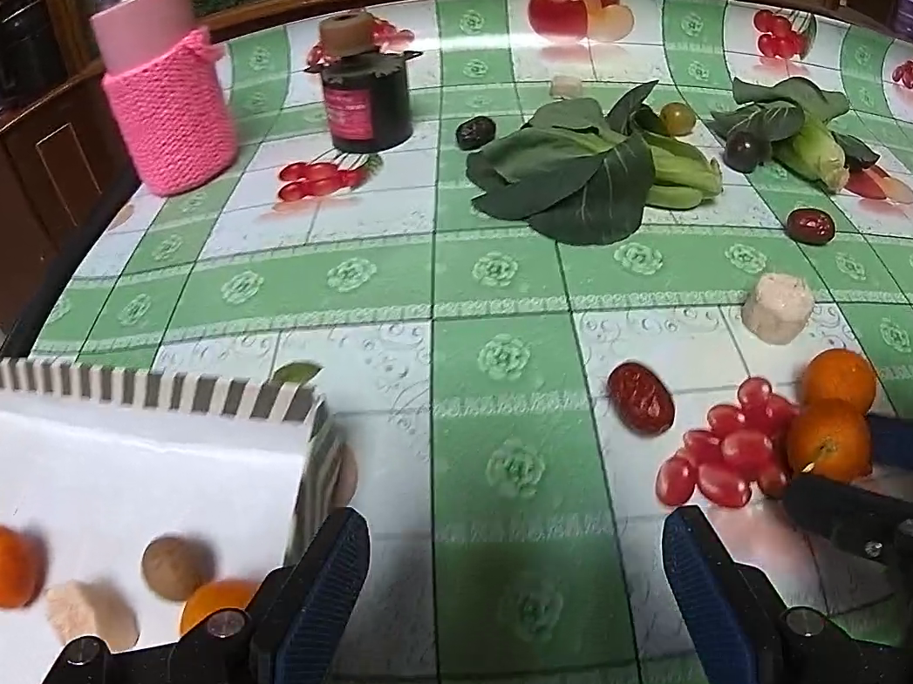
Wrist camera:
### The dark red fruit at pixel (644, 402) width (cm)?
Looks like 1.9 centimetres.

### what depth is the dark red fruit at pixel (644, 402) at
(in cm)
Looks like 18.0 centimetres.

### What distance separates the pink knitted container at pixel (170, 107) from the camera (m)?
Its depth is about 0.252 metres.

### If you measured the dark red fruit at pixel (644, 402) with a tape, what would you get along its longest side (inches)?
close to 1.1 inches

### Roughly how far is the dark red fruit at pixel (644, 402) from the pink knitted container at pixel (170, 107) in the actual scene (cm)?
Best guess: 31.9 centimetres.

